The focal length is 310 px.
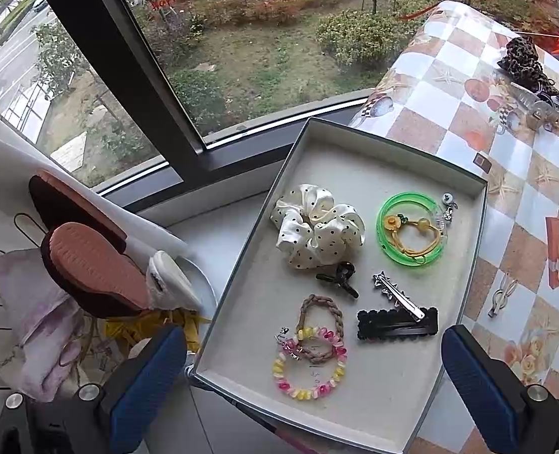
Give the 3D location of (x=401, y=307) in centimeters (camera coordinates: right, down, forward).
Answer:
(11.6, 7.8, 27.4)

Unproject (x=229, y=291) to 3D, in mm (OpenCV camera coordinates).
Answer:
(-47, 59, 281)

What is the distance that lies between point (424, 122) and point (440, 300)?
0.220 meters

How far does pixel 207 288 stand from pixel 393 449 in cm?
72.3

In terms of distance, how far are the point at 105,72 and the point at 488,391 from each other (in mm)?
603

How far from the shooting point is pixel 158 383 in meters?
0.086

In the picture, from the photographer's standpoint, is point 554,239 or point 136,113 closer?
point 554,239

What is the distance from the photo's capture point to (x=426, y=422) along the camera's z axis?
23.7 centimetres

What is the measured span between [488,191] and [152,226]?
2.429 feet

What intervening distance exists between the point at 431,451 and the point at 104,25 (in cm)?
70.2

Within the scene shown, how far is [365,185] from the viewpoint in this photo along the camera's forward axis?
1.060ft

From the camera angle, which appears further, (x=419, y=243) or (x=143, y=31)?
(x=143, y=31)

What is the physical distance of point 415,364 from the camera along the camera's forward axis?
25.6 cm

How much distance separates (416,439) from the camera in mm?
232

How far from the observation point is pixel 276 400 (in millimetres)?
265

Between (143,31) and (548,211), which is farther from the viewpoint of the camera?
(143,31)

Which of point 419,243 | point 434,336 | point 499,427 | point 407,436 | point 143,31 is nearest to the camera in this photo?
point 499,427

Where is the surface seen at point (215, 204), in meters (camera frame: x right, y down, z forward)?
(-0.202, -0.071, 0.954)

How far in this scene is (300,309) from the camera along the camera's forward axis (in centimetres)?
29.0

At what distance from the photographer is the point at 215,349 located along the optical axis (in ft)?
0.943

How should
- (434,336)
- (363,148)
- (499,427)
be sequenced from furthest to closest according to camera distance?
(363,148) → (434,336) → (499,427)

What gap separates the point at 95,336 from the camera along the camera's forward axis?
0.738m

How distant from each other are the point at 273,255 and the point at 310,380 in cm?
12.9
